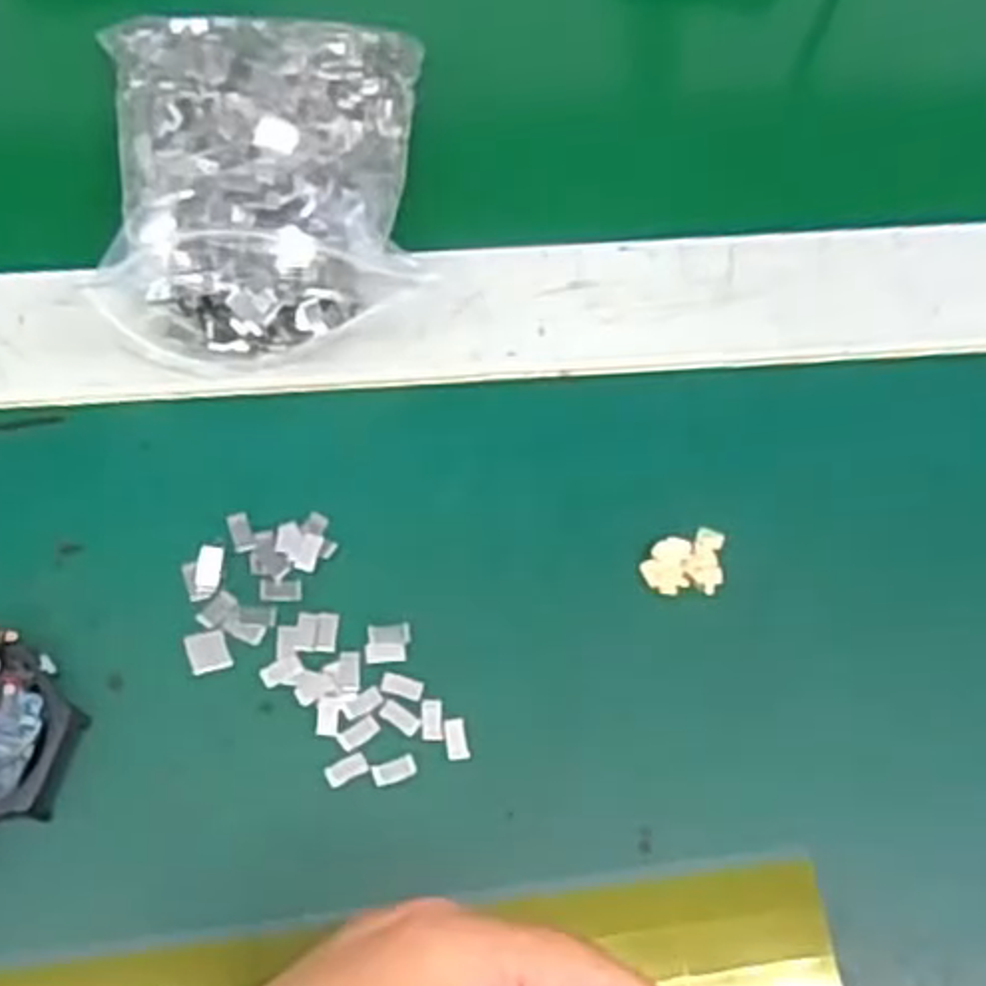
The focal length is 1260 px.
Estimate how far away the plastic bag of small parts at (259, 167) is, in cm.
34.5
